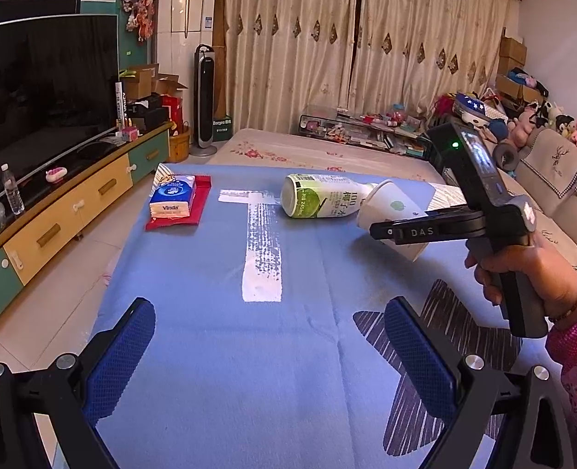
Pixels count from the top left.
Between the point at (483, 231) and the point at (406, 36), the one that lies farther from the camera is the point at (406, 36).
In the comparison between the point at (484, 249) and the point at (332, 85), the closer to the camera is the point at (484, 249).
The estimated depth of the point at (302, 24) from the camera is 2.19m.
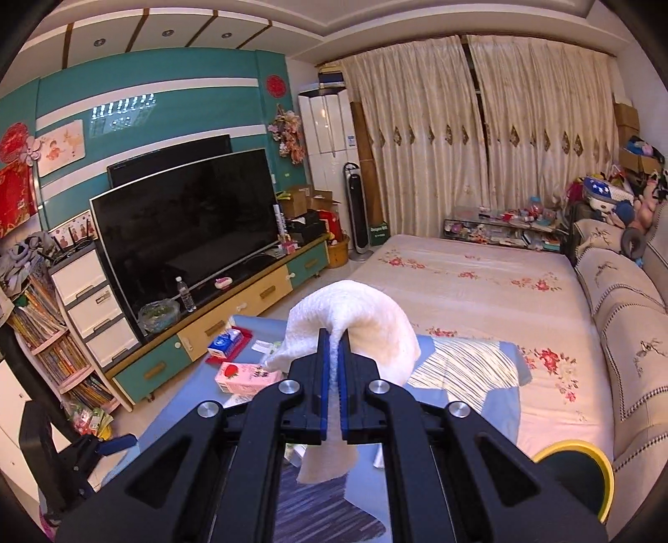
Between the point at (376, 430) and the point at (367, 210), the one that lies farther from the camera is the point at (367, 210).
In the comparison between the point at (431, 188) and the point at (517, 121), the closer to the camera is the point at (517, 121).
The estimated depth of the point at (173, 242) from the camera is 1.53m.
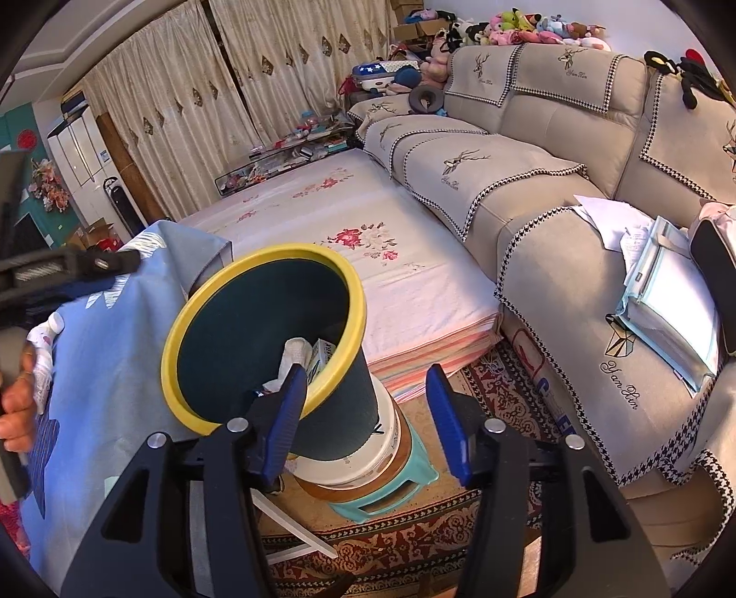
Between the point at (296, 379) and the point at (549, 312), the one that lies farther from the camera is the point at (549, 312).
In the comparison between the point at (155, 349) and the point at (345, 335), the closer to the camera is the point at (345, 335).
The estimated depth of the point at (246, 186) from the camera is 2.22m.
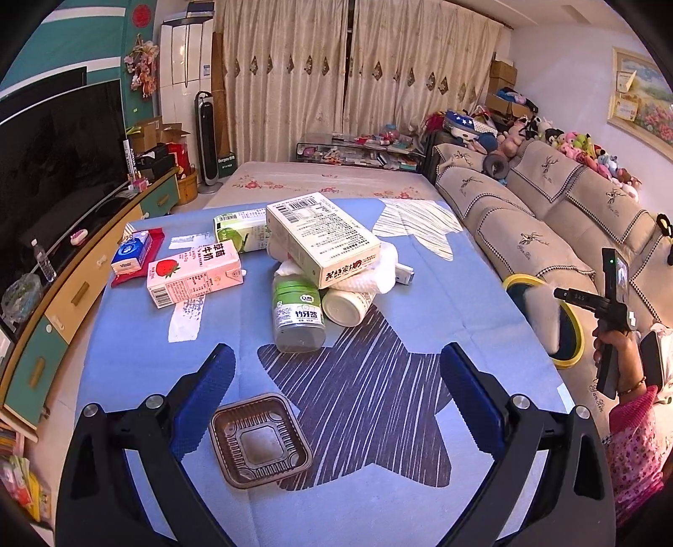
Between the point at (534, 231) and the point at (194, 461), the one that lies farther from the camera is the point at (534, 231).
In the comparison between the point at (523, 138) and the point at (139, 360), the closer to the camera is the point at (139, 360).
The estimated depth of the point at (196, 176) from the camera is 2.06m.
